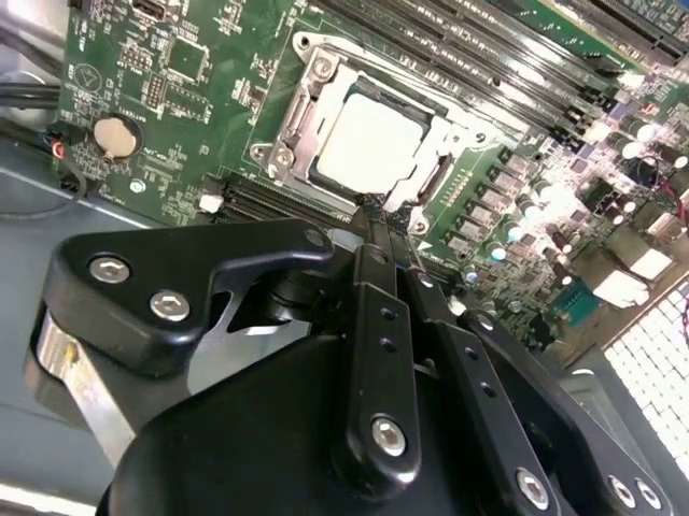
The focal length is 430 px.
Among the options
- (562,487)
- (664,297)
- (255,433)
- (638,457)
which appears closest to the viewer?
(255,433)

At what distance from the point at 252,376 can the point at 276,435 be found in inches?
0.46

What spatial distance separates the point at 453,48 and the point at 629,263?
0.455 feet

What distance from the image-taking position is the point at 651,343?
0.683ft

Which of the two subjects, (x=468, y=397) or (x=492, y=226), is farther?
(x=492, y=226)

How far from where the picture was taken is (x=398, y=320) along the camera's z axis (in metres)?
0.092

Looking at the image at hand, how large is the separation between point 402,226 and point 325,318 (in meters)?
0.060

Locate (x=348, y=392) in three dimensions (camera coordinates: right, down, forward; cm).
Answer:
(0.1, 2.2, 6.8)

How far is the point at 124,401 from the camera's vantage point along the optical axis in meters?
0.065

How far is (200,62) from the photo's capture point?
0.193 meters

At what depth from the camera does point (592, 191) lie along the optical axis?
220 millimetres

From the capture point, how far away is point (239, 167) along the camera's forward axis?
0.718ft

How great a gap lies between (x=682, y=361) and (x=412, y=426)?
0.192 metres

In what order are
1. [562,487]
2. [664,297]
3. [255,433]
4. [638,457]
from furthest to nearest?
[664,297] > [638,457] > [562,487] > [255,433]

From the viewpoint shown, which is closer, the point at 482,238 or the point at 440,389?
the point at 440,389

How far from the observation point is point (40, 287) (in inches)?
6.91

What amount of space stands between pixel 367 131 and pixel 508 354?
0.127 m

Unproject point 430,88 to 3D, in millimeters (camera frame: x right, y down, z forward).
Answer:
(40, -76, 194)

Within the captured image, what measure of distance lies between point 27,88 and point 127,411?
21.9cm

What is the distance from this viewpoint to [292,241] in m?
0.106

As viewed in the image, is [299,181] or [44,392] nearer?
[44,392]

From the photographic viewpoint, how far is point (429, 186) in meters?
0.218

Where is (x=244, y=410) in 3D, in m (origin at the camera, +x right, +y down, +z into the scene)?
(-0.015, 0.023, 0.065)
